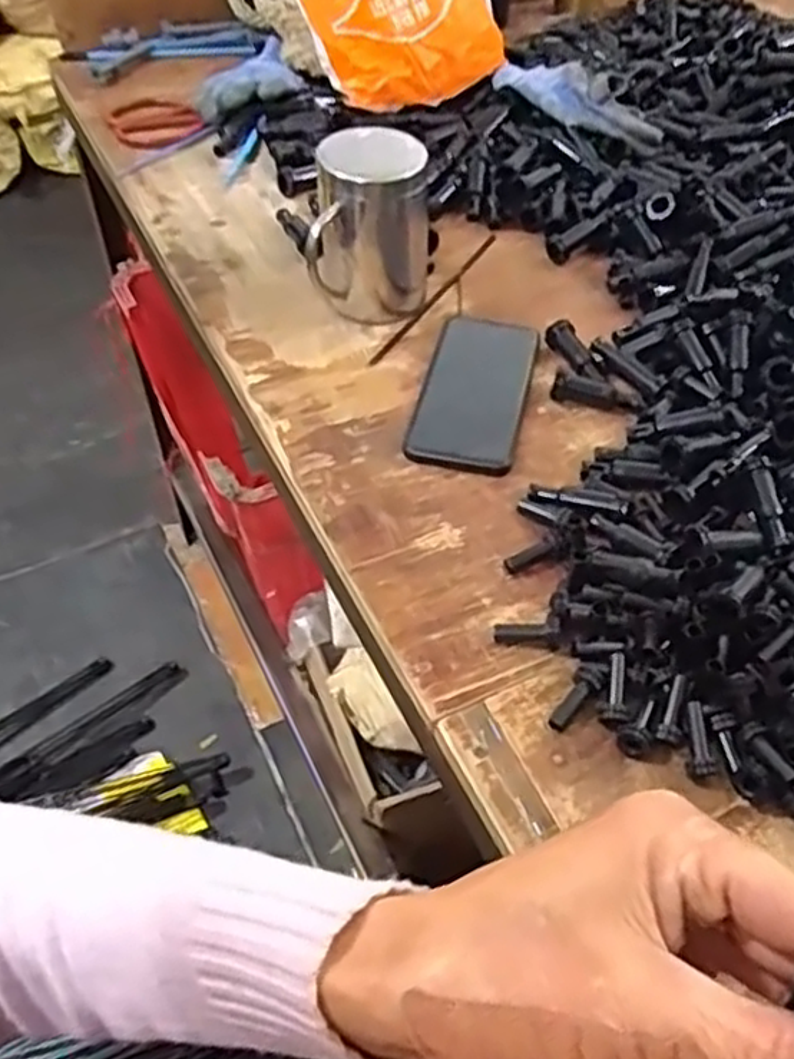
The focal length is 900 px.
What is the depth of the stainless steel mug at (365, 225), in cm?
68.8
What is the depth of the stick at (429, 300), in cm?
74.7
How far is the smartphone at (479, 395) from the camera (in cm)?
66.1
